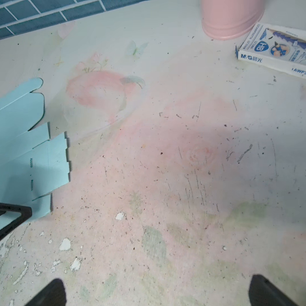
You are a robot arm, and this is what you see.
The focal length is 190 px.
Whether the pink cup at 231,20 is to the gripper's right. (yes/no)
Yes.
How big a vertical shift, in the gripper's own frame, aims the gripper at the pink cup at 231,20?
Up by 15.2 cm.
